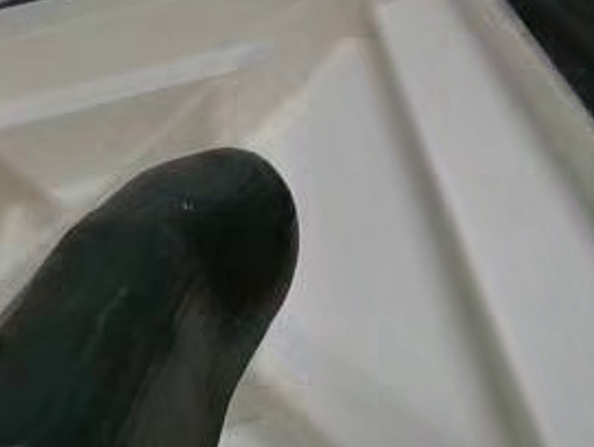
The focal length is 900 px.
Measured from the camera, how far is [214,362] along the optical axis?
0.082 m

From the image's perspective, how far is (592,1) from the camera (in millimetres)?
385

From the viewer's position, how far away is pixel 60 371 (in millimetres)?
64

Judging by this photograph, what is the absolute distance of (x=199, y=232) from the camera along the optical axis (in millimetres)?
82

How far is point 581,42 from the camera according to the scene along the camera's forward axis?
1.155ft

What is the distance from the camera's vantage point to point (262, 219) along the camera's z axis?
93mm

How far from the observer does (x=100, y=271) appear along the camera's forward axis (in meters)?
0.072

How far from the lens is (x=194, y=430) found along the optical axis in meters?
0.077

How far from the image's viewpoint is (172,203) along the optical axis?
83mm
